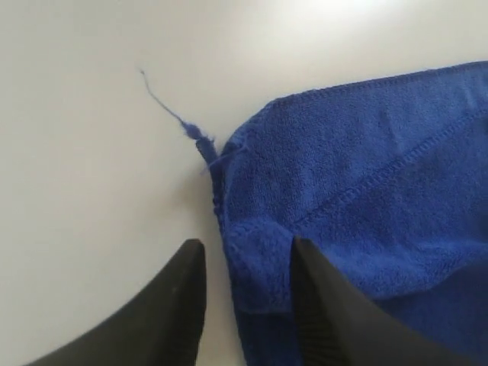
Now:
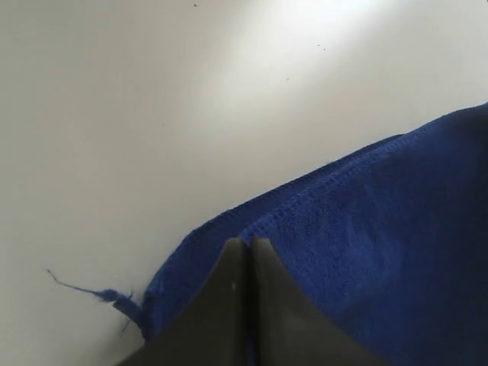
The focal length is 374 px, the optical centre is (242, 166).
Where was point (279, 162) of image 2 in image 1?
[364, 57]
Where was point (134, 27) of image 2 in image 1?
out of view
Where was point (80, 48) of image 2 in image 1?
out of view
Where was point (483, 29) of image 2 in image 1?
out of view
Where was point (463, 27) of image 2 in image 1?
out of view
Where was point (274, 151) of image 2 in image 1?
[361, 44]
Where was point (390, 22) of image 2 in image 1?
out of view
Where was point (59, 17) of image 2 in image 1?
out of view
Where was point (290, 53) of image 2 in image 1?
out of view
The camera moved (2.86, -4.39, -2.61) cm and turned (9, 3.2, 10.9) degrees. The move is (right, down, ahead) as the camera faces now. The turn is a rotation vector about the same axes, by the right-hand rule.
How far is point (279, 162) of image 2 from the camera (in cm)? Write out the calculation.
In image 1: (364, 57)
Lens distortion: small
Corrected for the turn = (364, 57) rotated by (-9, -3.2, -10.9) degrees = (321, 101)
Disparity in y = 101 - 162 = -61 px
Pixels from centre = 101 - 166 = -65 px
Depth = (focal length * move down - pixels from centre * move ahead) / disparity = (374 * (-4.39) - (-65) * (-2.61)) / (-61) = (-1641.86 - 169.65) / (-61) = -1811.51 / (-61) = 29.7 cm
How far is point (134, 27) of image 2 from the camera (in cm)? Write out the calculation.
In image 1: out of view, so can't triangulate
Depth ~ 30.4 cm
